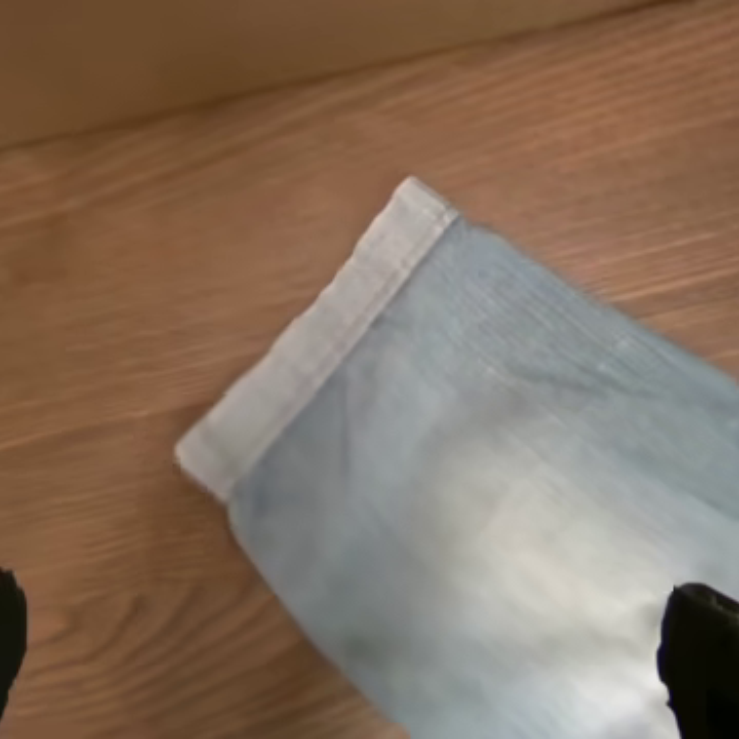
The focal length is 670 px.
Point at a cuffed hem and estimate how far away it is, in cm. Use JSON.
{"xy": [315, 339], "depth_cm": 35.4}
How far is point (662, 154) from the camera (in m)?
0.363
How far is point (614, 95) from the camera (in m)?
0.369
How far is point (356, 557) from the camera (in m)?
0.338
